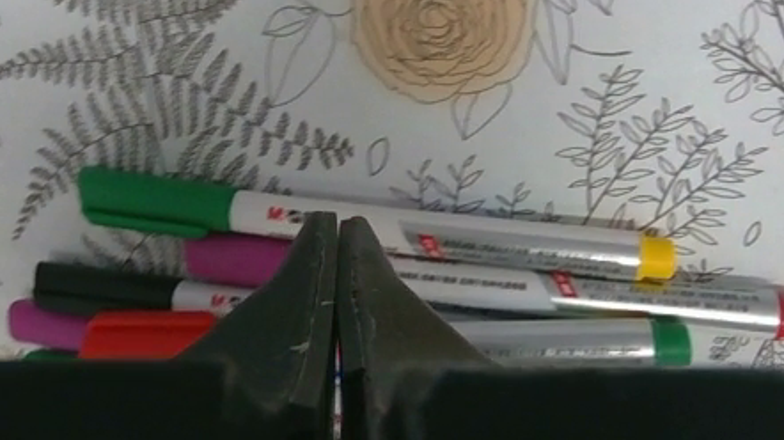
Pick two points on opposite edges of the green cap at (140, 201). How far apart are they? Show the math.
Physical span ≈ 3.8 cm
Opposite edges: (81, 193), (227, 214)
Apparent span = √((227 - 81)² + (214 - 193)²) = 148 px
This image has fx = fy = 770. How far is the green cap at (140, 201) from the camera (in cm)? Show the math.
Distance from the camera = focal length · physical span / apparent span = 770 · 3.8 / 148 = 19.8 cm
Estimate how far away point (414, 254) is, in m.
0.175
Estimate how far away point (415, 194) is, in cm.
18.2
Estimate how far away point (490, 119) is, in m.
0.173
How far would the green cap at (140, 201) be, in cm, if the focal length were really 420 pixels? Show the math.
Distance from the camera = focal length · physical span / apparent span = 420 · 3.8 / 148 = 10.8 cm
